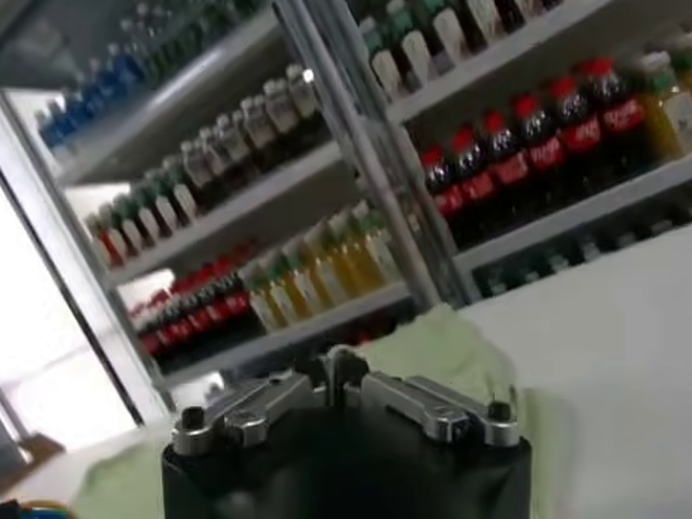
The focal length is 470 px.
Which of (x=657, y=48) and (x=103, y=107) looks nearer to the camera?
(x=657, y=48)

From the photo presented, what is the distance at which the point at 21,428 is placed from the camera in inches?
106.23

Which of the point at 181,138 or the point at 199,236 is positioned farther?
the point at 181,138

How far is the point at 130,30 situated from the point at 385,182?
0.854 metres

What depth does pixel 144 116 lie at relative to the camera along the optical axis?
4.086 ft

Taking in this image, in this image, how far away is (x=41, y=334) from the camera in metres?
2.473

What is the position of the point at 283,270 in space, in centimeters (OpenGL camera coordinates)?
(-16.5, -2.8, -122.8)

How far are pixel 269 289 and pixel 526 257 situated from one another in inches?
25.72

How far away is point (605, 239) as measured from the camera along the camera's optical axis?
3.675 feet

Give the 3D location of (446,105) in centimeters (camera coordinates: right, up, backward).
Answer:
(26.6, 41.4, -127.5)

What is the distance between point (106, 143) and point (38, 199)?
1247 mm

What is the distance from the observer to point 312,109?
1114 millimetres

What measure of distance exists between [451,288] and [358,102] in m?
0.448

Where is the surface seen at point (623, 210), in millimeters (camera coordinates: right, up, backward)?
(632, 111, -1100)

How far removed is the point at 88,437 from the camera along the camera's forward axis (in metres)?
2.580

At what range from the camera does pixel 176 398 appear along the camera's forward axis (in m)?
2.264

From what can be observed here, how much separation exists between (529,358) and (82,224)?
232.0 cm

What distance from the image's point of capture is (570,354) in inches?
13.96

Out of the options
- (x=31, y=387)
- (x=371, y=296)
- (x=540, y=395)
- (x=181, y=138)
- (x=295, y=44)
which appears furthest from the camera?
(x=31, y=387)

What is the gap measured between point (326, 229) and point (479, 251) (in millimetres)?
386

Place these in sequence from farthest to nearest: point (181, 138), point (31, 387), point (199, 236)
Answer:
1. point (31, 387)
2. point (181, 138)
3. point (199, 236)

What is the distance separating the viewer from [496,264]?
1.206 metres

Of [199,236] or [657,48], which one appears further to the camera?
[199,236]
